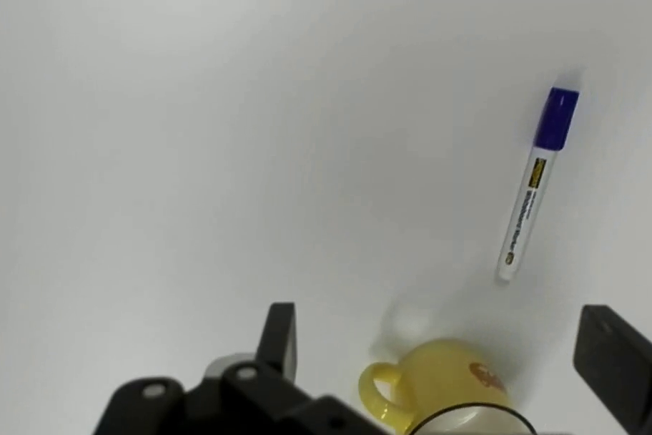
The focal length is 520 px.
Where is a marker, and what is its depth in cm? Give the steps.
Pixel: (562, 97)
Edges: (506, 281), (565, 89)
Apparent span = sqrt((565 - 506)^2 + (281 - 89)^2) = 201 px
Real span ≈ 13.4 cm
Distance = focal length * real span / apparent span = 520 * 13.4 / 201 = 34.7 cm
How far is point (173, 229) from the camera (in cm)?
36.7
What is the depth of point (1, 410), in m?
0.420
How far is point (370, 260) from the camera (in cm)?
38.1
